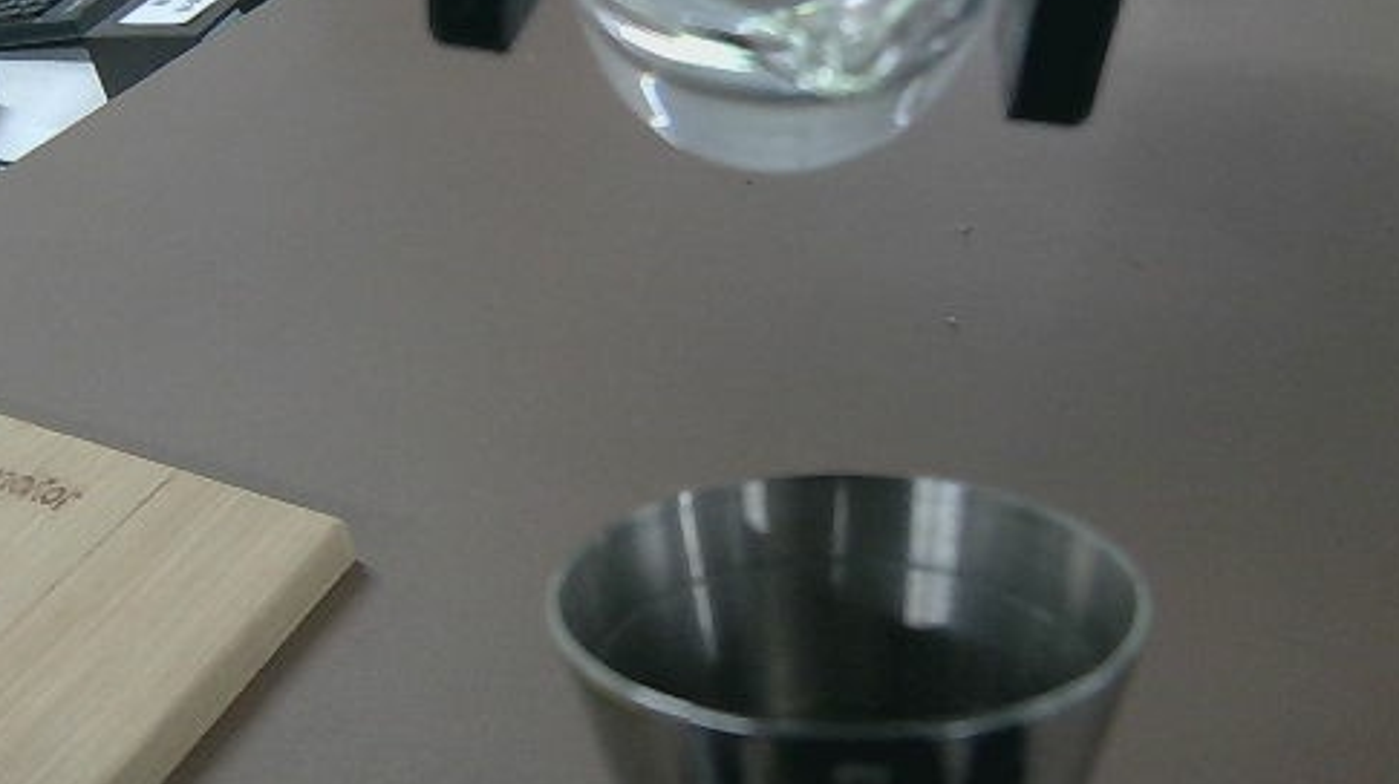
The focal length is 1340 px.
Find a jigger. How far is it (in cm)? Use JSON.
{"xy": [849, 675], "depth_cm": 13.1}
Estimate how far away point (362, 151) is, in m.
0.61
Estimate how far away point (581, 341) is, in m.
0.48
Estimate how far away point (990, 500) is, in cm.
12.7
